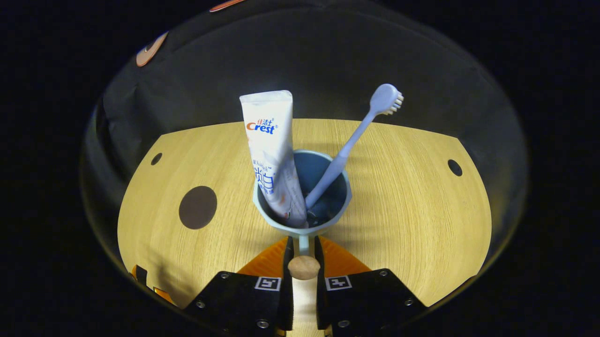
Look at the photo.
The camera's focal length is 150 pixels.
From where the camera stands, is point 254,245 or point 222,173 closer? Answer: Point 254,245
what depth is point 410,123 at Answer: Around 29.3 cm
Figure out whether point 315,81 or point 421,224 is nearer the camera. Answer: Point 421,224
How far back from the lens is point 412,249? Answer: Around 15.6 cm
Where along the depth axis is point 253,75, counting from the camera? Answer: Around 23.3 cm
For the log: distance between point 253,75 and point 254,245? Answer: Around 34.9 cm
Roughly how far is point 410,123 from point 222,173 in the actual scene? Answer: Around 46.7 cm
